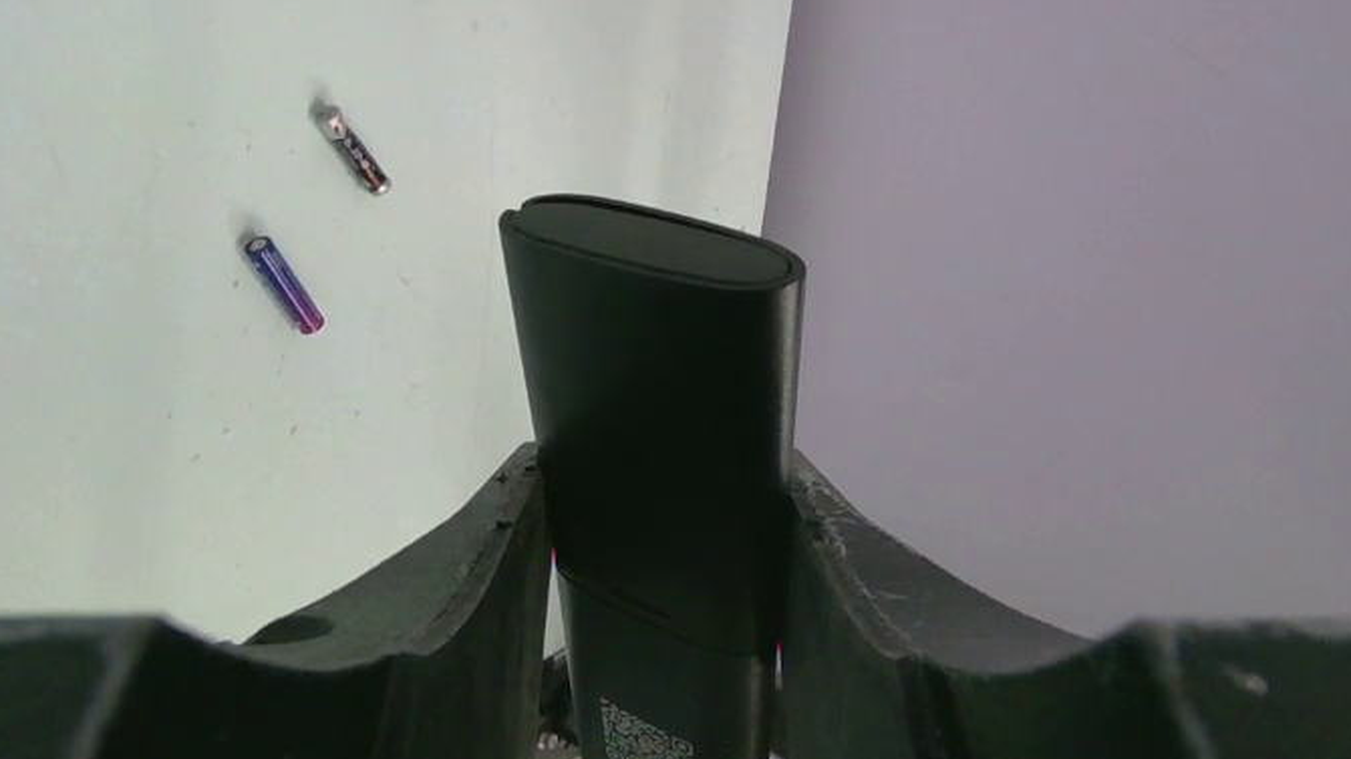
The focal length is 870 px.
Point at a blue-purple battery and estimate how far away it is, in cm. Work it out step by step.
Pixel: (264, 254)
Edge pixels: (252, 237), (314, 331)
Size in the image = √((314 − 252)² + (331 − 237)²) = 113 px
True size ≈ 4.3 cm
Distance = focal length × true size / size in the image = 870 × 4.3 / 113 = 33.1 cm
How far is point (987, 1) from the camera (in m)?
0.815
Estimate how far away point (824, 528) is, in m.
0.105
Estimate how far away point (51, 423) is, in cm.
26.3
